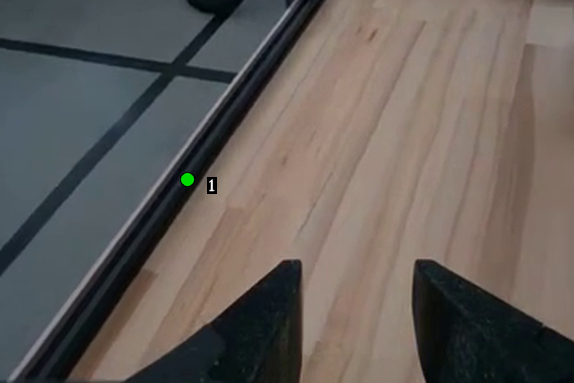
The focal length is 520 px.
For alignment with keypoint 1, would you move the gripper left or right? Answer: left
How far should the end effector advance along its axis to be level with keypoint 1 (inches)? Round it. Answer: about 14 inches
